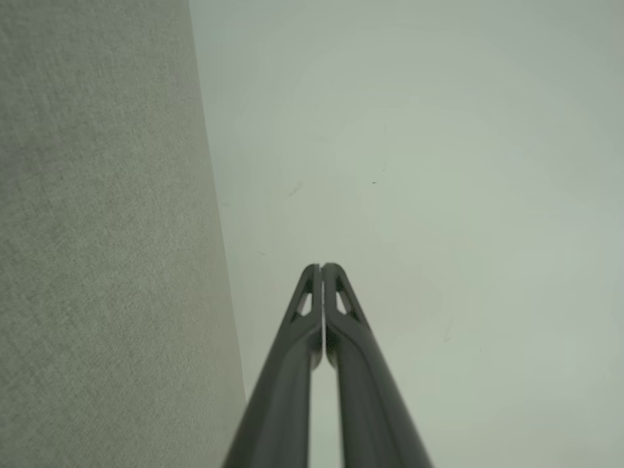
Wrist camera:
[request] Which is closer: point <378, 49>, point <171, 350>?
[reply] Point <171, 350>
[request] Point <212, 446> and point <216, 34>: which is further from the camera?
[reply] Point <216, 34>
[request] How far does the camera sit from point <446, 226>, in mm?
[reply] About 694 mm
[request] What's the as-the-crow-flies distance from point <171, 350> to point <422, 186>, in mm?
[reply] About 556 mm
